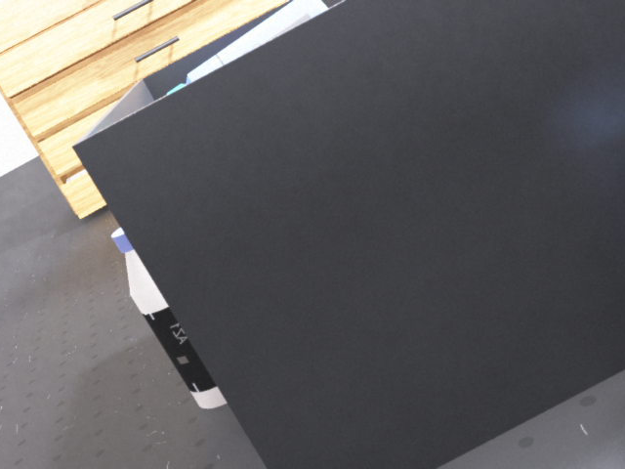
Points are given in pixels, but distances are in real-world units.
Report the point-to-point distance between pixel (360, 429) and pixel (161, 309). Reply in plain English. About 20.7 cm, straight-line.
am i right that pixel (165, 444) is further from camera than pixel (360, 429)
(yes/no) Yes
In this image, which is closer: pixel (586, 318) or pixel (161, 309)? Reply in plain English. Looks like pixel (586, 318).
